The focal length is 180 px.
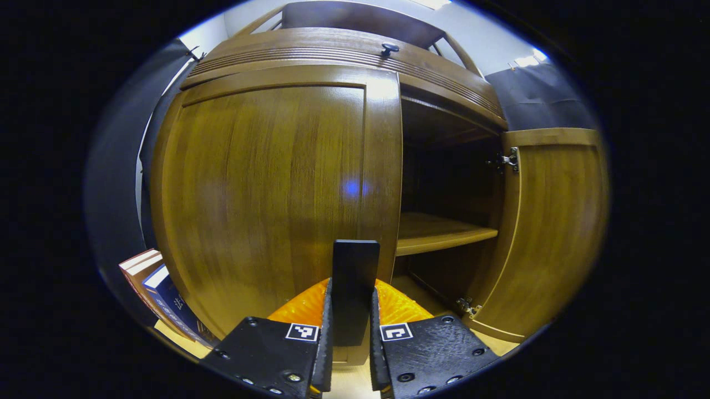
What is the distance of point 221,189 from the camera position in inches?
4.59

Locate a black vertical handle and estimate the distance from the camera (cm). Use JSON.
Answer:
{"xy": [355, 257], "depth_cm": 10.7}

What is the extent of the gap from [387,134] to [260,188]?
0.110 metres

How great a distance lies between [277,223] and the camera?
0.419 ft

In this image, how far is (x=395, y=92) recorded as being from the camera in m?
0.126

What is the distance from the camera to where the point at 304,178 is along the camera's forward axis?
0.421ft

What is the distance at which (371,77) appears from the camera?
12.1cm

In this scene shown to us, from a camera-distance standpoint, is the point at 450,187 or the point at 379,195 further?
the point at 450,187

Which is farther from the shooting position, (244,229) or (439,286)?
(439,286)

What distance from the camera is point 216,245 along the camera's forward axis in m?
0.119

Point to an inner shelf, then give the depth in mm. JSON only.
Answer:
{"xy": [444, 235], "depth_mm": 243}

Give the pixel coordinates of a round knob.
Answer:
[390,48]

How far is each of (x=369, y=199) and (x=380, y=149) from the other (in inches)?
1.77

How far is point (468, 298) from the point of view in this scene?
0.282m

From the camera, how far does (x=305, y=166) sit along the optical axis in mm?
127

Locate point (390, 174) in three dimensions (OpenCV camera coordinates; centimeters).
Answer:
(3.0, -2.4, 13.4)

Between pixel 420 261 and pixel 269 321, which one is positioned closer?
pixel 269 321

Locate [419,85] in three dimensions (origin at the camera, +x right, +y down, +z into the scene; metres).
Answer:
(0.083, -0.165, 0.165)

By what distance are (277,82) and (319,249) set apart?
6.65 inches

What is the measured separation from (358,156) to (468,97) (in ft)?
0.777
